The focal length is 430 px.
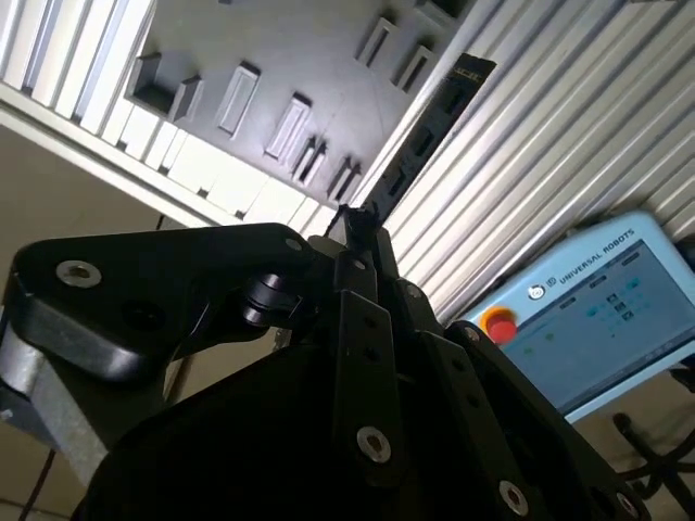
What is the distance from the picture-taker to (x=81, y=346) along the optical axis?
6.5 cm

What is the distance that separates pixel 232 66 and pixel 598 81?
1.009 ft

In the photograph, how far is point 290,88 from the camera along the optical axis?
1.156ft

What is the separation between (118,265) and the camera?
7.7 centimetres

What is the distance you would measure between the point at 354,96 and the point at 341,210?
0.753 ft

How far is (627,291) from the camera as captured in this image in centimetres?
43.8

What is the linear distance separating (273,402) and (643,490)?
8.030 feet

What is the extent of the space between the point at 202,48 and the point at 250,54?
0.123ft

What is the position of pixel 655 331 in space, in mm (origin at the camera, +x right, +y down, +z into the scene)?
(335, 78, 461)

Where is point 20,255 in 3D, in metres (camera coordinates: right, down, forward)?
(-0.052, -0.001, 0.068)

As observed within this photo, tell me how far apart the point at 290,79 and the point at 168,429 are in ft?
1.105

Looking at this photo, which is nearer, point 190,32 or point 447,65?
point 190,32

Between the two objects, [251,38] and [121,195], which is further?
[121,195]

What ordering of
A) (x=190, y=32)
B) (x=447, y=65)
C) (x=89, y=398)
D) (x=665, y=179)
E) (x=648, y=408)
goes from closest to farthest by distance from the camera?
(x=89, y=398) → (x=190, y=32) → (x=447, y=65) → (x=665, y=179) → (x=648, y=408)

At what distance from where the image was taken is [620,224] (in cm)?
39.6

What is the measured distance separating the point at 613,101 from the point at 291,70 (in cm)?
28.0

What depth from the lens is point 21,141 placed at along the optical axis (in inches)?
14.79

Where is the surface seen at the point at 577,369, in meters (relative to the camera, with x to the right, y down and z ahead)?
(0.264, 0.126, 0.488)

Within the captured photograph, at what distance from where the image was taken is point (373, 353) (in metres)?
0.084

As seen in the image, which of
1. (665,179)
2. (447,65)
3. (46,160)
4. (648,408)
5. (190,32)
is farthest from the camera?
(648,408)

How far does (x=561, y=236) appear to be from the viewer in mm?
435

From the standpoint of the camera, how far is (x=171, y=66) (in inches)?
13.46
